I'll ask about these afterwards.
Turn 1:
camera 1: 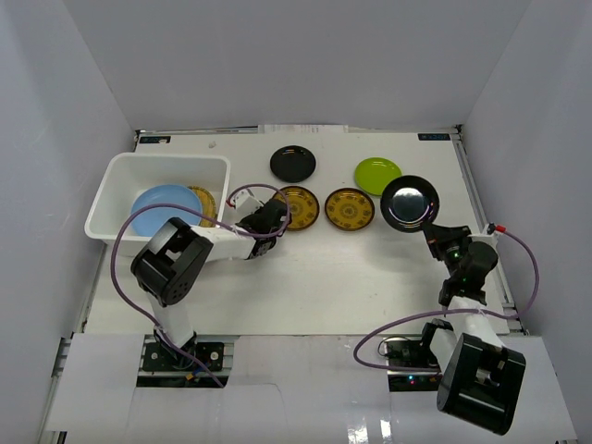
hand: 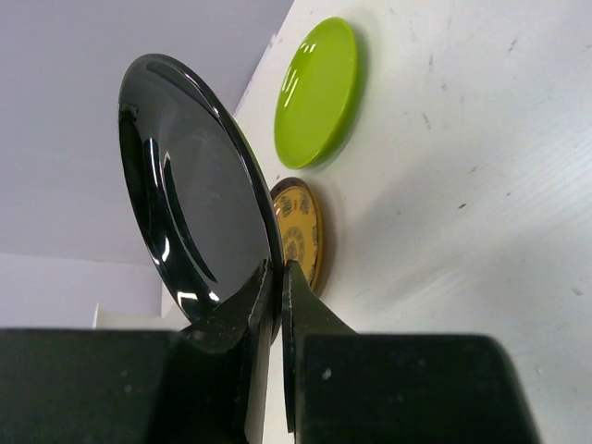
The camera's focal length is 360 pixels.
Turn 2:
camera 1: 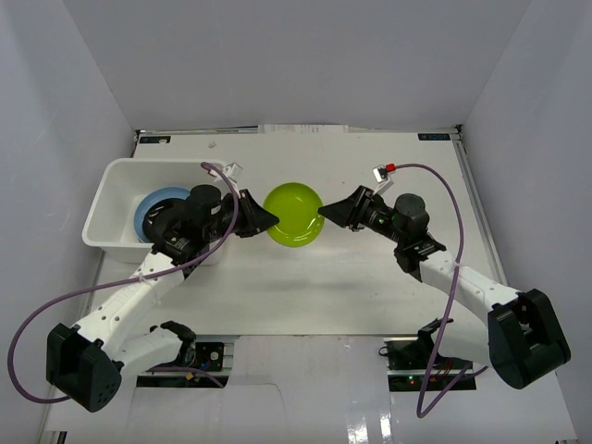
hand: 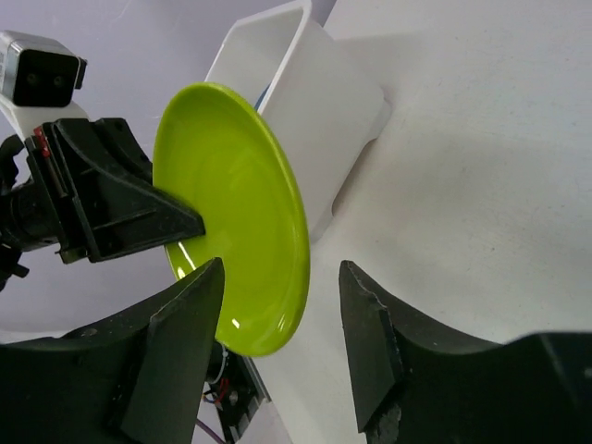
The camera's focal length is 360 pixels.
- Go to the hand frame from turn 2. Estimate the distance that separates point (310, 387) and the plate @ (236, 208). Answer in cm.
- 29 cm
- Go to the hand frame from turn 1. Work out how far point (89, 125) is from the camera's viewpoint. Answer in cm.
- 66 cm
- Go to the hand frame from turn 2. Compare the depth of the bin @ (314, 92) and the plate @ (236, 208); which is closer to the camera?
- the plate
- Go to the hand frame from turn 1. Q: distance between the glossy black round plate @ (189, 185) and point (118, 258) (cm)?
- 96 cm
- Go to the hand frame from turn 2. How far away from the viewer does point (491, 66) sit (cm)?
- 37 cm
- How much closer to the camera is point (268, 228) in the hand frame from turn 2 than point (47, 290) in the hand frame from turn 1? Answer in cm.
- 73 cm
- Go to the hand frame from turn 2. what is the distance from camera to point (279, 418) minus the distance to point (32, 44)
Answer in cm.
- 21 cm
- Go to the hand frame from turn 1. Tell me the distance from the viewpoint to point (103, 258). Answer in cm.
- 102 cm
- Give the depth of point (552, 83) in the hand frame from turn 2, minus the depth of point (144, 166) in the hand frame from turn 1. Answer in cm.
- 9 cm
